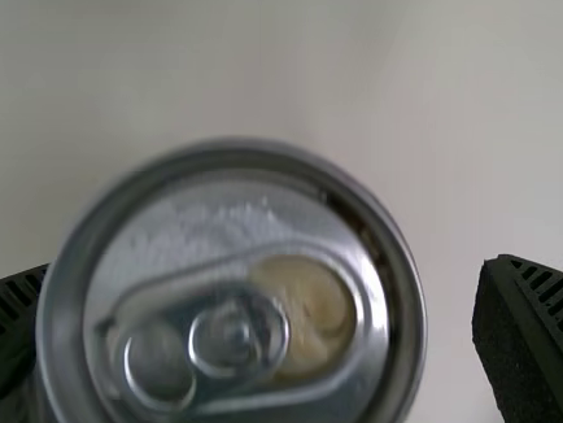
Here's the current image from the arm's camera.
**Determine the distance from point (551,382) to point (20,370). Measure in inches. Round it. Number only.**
3

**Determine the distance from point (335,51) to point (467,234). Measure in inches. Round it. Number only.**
4

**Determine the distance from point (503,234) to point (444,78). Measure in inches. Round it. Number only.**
3

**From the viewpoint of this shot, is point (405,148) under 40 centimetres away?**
yes

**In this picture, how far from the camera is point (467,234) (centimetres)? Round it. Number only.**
22

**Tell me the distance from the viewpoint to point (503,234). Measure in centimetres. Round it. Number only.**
22

